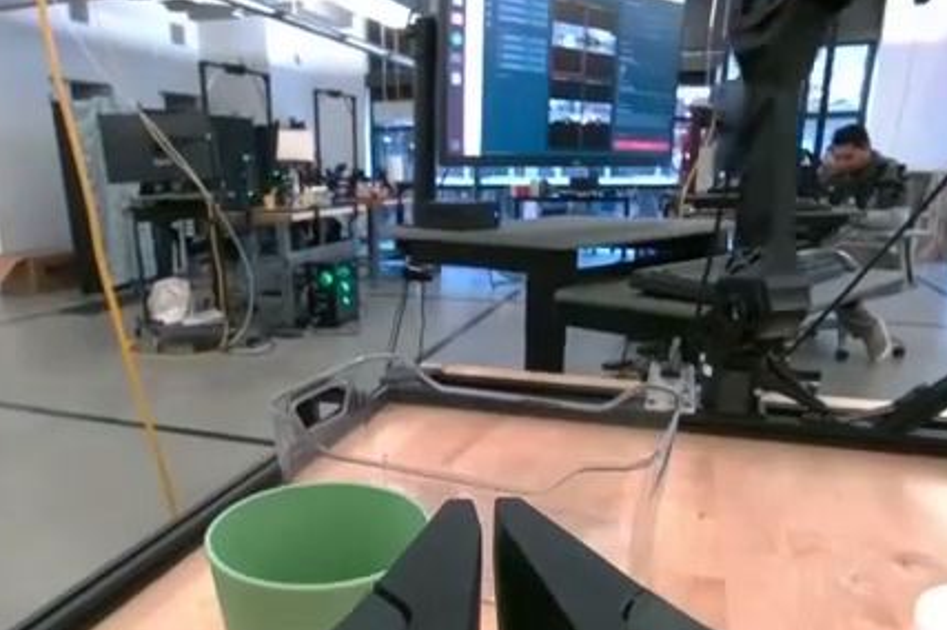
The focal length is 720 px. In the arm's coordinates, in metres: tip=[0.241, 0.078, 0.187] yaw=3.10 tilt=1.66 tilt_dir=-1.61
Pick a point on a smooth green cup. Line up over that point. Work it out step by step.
Smooth green cup: at (304, 544)
Where the gripper would land: below the image
Error right in the image ≈ -0.061 m
Error up in the image ≈ 0.189 m
Image right, in the arm's axes = (cos(yaw), sin(yaw)) = (cos(3.10), sin(3.10)) = (-0.999, 0.042)
Image up, in the arm's axes = (-sin(yaw), cos(yaw)) = (-0.042, -0.999)
Move = error right · image right + error up · image up = -0.061 · (-0.999, 0.042) + 0.189 · (-0.042, -0.999) = (0.053, -0.191) m
Target = tip + move = (0.241, 0.078) + (0.053, -0.191) = (0.294, -0.113) m
Distance to move = √(0.053² + (-0.191)²) = 0.198 m
Lined up before moving (within 0.02 m)? 0.198 ≥ 0.02, so no
